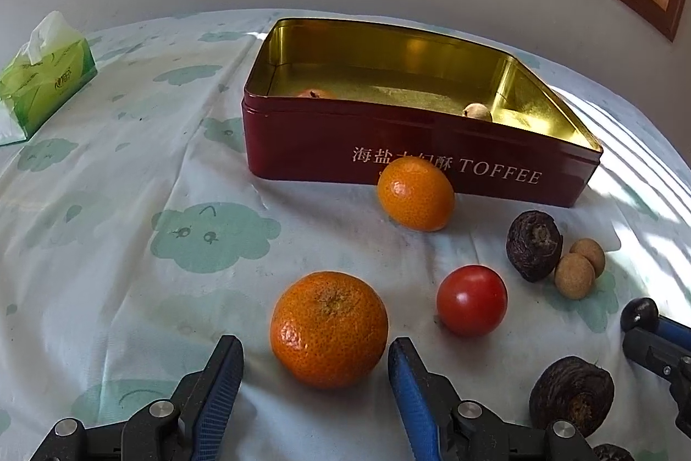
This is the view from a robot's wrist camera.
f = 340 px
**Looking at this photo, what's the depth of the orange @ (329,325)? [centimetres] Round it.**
10cm.

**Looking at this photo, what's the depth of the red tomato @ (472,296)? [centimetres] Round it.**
12cm.

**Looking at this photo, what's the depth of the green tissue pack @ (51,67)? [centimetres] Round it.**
23cm.

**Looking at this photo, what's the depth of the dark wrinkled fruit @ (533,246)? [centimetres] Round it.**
14cm.

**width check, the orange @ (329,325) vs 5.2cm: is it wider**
Nope.

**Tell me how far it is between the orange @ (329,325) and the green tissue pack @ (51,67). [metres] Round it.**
0.37m.

